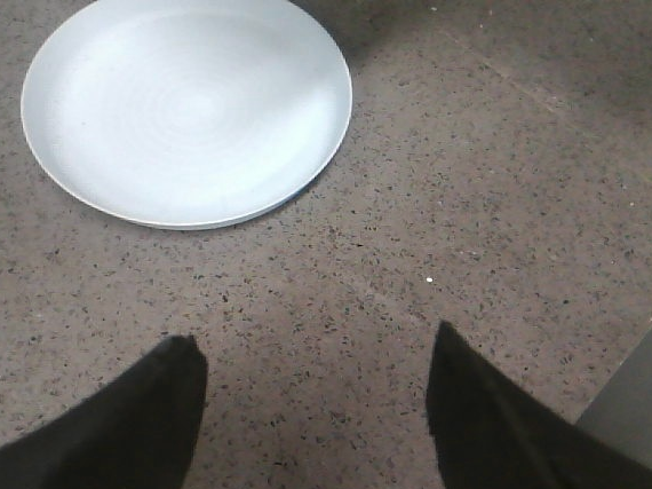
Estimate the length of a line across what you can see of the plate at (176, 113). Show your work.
Real size ≈ 18.0 cm
Edges: (22, 114), (349, 114)
Size in the image = 349 − 22 = 327 px
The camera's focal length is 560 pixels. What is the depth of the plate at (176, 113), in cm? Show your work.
Distance = focal length × real size ÷ size in the image = 560 × 18.0 ÷ 327 = 30.8 cm
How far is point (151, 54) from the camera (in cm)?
35.6
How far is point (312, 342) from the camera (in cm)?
27.6
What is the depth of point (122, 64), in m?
0.351
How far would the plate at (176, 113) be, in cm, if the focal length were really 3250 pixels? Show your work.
Distance = focal length × real size ÷ size in the image = 3250 × 18.0 ÷ 327 = 178.9 cm
